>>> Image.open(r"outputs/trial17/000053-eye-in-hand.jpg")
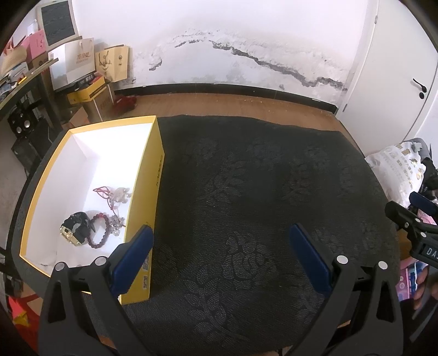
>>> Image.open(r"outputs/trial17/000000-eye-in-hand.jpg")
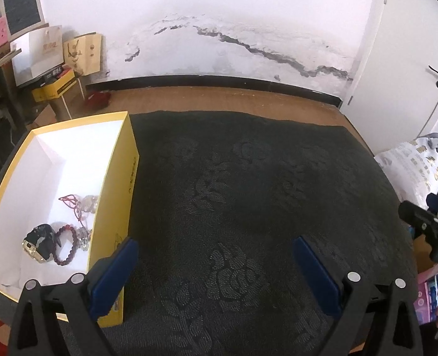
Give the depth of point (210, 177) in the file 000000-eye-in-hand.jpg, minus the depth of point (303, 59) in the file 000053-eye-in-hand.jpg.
-798 mm

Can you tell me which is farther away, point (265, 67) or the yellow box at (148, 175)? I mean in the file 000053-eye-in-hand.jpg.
point (265, 67)

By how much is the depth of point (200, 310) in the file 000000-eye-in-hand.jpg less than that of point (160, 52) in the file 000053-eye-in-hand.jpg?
905 mm

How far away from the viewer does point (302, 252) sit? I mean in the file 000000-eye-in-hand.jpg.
approx. 96 mm

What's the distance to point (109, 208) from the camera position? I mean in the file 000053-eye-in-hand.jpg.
approx. 281 mm

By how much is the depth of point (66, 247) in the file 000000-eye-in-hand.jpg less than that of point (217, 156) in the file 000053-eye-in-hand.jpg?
156 mm

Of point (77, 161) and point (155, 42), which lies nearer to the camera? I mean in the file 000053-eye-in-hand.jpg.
point (77, 161)

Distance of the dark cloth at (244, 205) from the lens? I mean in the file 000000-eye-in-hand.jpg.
approx. 322 mm

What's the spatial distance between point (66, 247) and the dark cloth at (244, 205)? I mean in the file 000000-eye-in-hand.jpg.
approx. 317 mm

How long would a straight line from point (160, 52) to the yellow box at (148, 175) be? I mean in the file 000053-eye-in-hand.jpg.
approx. 1464 mm

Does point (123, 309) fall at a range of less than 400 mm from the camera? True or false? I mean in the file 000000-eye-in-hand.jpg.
true

